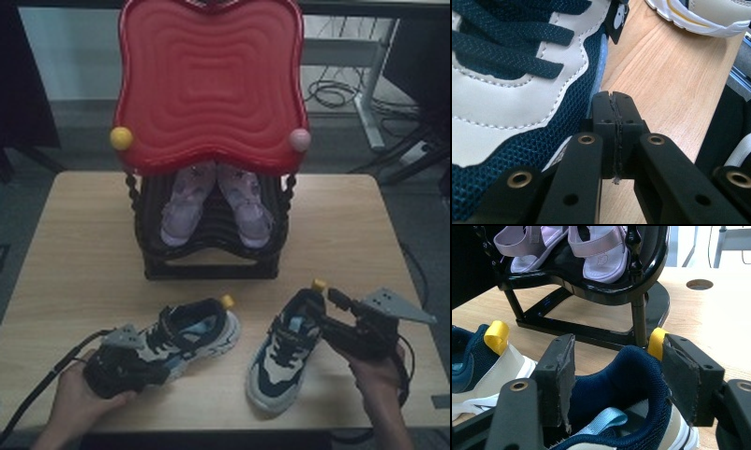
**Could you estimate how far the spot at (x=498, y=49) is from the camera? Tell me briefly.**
Looks like 10.7 centimeters.

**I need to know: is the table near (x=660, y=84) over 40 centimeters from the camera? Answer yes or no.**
no

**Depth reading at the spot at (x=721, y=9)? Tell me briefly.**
About 16.9 centimeters from the camera.

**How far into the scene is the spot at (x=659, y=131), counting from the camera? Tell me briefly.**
15.2 centimeters, roughly.

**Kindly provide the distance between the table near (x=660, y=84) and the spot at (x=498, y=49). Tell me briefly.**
Roughly 12.2 centimeters.

